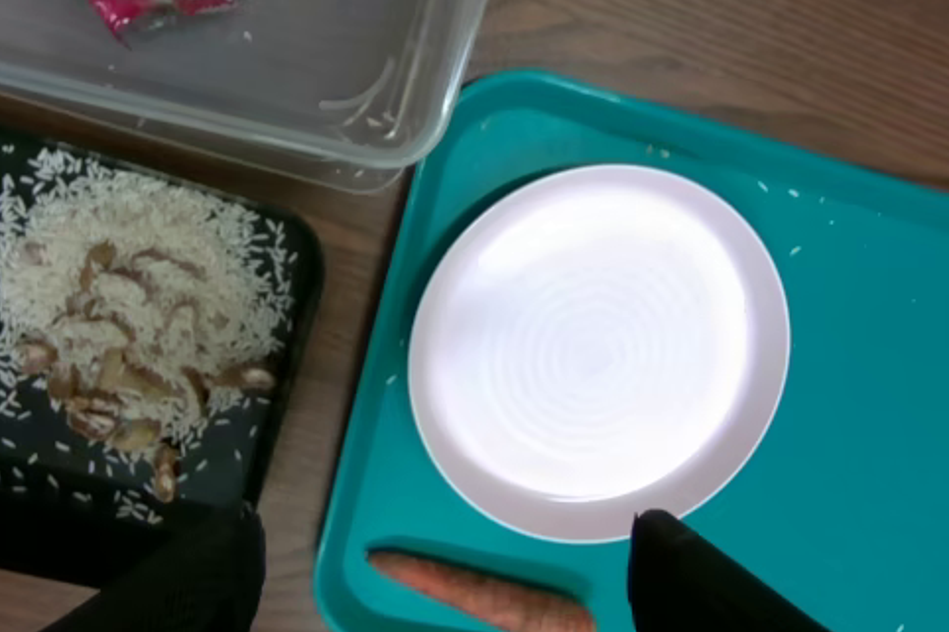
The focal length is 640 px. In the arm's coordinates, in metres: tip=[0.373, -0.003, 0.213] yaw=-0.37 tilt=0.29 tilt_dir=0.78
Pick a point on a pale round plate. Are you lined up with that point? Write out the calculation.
Pale round plate: pixel (597, 363)
Going straight down, the gripper lands at: (392, 297)
Gap right in the picture ≈ 0.100 m
Gap up in the picture ≈ -0.035 m
Picture right, in the arm's axes = (cos(yaw), sin(yaw)) = (cos(-0.37), sin(-0.37)) = (0.932, -0.362)
Picture up, in the arm's axes = (-sin(yaw), cos(yaw)) = (0.362, 0.932)
Move = gap right * picture right + gap up * picture up = 0.100 * (0.932, -0.362) + (-0.035) * (0.362, 0.932) = (0.081, -0.069) m
New position = tip + move = (0.373, -0.003) + (0.081, -0.069) = (0.454, -0.072) m
Distance to move = sqrt(0.081^2 + (-0.069)^2) = 0.106 m
Lined up (within 0.02 m)? 0.106 >= 0.02, so no
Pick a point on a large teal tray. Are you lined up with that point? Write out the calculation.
Large teal tray: pixel (894, 506)
Going straight down, the gripper lands at: (392, 297)
Gap right in the picture ≈ 0.284 m
Gap up in the picture ≈ -0.127 m
Picture right, in the arm's axes = (cos(yaw), sin(yaw)) = (cos(-0.37), sin(-0.37)) = (0.932, -0.362)
Picture up, in the arm's axes = (-sin(yaw), cos(yaw)) = (0.362, 0.932)
Move = gap right * picture right + gap up * picture up = 0.284 * (0.932, -0.362) + (-0.127) * (0.362, 0.932) = (0.219, -0.221) m
New position = tip + move = (0.373, -0.003) + (0.219, -0.221) = (0.592, -0.224) m
Distance to move = sqrt(0.219^2 + (-0.221)^2) = 0.311 m
Lined up (within 0.02 m)? 0.311 >= 0.02, so no
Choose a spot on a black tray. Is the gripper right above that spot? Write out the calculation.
Black tray: pixel (34, 532)
Going straight down, the gripper lands at: (392, 297)
Gap right in the picture ≈ -0.176 m
Gap up in the picture ≈ -0.116 m
Picture right, in the arm's axes = (cos(yaw), sin(yaw)) = (cos(-0.37), sin(-0.37)) = (0.932, -0.362)
Picture up, in the arm's axes = (-sin(yaw), cos(yaw)) = (0.362, 0.932)
Move = gap right * picture right + gap up * picture up = -0.176 * (0.932, -0.362) + (-0.116) * (0.362, 0.932) = (-0.206, -0.044) m
New position = tip + move = (0.373, -0.003) + (-0.206, -0.044) = (0.167, -0.047) m
Distance to move = sqrt((-0.206)^2 + (-0.044)^2) = 0.211 m
Lined up (within 0.02 m)? 0.211 >= 0.02, so no
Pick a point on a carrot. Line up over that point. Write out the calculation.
Carrot: pixel (532, 613)
Going straight down, the gripper lands at: (392, 297)
Gap right in the picture ≈ 0.069 m
Gap up in the picture ≈ -0.164 m
Picture right, in the arm's axes = (cos(yaw), sin(yaw)) = (cos(-0.37), sin(-0.37)) = (0.932, -0.362)
Picture up, in the arm's axes = (-sin(yaw), cos(yaw)) = (0.362, 0.932)
Move = gap right * picture right + gap up * picture up = 0.069 * (0.932, -0.362) + (-0.164) * (0.362, 0.932) = (0.005, -0.178) m
New position = tip + move = (0.373, -0.003) + (0.005, -0.178) = (0.378, -0.181) m
Distance to move = sqrt(0.005^2 + (-0.178)^2) = 0.178 m
Already lined up (within 0.02 m)? 0.178 >= 0.02, so no
